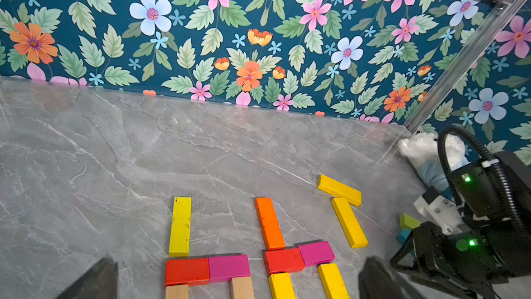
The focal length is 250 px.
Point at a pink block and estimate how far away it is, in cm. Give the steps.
Location: (230, 266)
Edge pixels: (209, 270), (249, 266)
Apparent size = √((249 - 209)² + (270 - 266)²) = 40 px
Actual size ≈ 5.9 cm
Depth = focal length · actual size / apparent size = 250 · 5.9 / 40 = 36.9 cm
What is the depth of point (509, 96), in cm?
61.0
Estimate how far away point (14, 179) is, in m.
0.398
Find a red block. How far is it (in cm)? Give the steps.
Location: (185, 271)
Edge pixels: (166, 273), (209, 271)
Apparent size = √((209 - 166)² + (273 - 271)²) = 43 px
Actual size ≈ 5.8 cm
Depth = focal length · actual size / apparent size = 250 · 5.8 / 43 = 33.7 cm
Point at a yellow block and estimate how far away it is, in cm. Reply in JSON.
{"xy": [338, 296], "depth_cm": 37.8}
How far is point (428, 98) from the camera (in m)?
0.778
